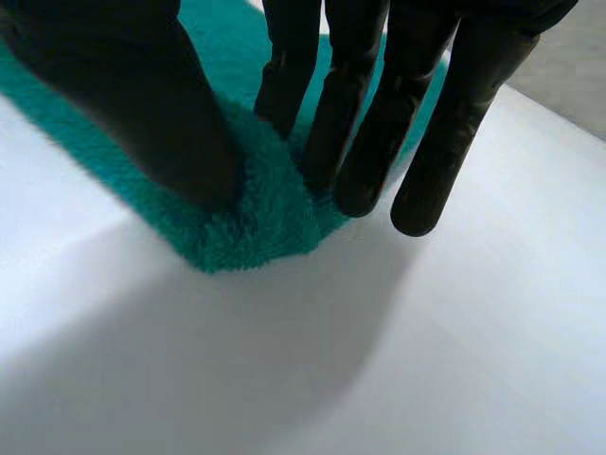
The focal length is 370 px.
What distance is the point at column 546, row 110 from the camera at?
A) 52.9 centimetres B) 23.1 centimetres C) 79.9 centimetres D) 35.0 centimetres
A
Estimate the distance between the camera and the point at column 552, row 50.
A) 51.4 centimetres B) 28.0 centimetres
A
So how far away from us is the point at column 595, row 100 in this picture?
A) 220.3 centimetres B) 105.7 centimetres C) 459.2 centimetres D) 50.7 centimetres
D
